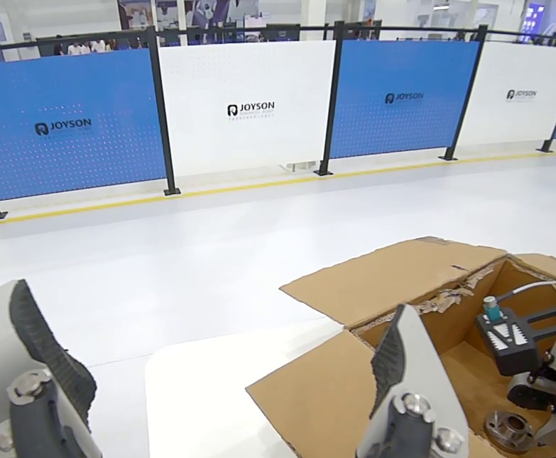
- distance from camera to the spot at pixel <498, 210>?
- 2.87 meters.
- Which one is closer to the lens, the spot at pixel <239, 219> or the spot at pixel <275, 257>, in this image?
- The spot at pixel <275, 257>.
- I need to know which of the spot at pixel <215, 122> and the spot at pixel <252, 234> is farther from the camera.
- The spot at pixel <215, 122>.
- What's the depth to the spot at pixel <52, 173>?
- 2.45 meters.
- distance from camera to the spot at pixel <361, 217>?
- 2.63 meters.
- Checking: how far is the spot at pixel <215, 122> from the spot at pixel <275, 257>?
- 1.33 meters.
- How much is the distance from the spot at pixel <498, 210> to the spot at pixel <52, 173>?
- 3.42 meters.
